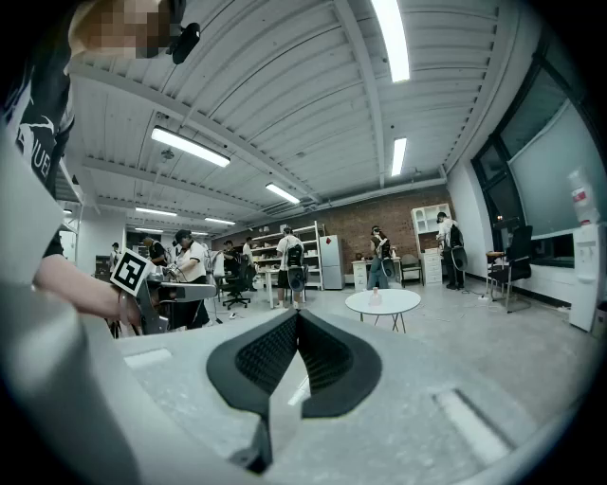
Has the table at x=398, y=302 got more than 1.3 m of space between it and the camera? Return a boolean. False
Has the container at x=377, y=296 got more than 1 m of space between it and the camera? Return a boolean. False
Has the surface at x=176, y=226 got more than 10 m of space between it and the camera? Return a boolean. False
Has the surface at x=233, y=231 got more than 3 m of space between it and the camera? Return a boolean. True
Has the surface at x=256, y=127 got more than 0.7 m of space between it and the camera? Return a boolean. True
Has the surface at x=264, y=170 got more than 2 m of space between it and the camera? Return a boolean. True
